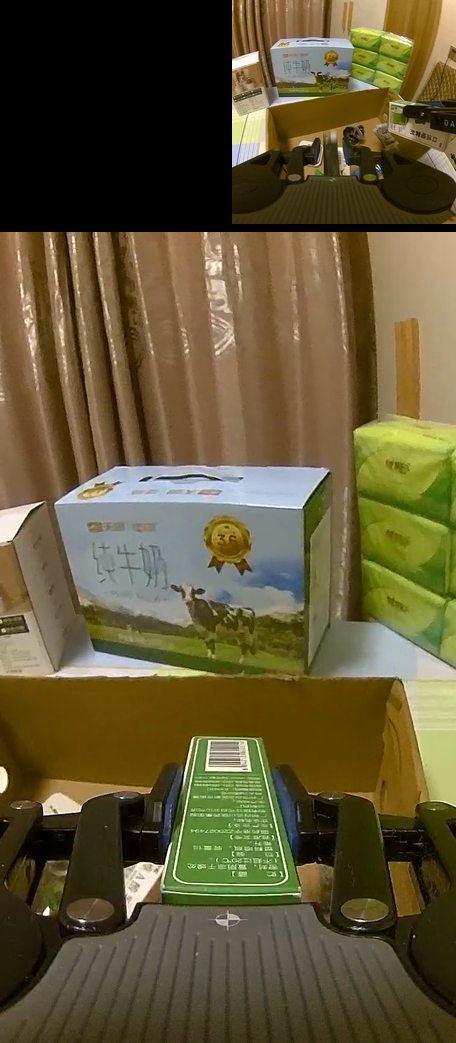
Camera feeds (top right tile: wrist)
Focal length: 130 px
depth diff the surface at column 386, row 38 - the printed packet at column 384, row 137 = 5.9 cm
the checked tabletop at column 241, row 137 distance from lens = 29.9 cm
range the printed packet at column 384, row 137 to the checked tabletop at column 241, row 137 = 44.2 cm
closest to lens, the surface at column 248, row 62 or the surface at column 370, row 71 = the surface at column 248, row 62
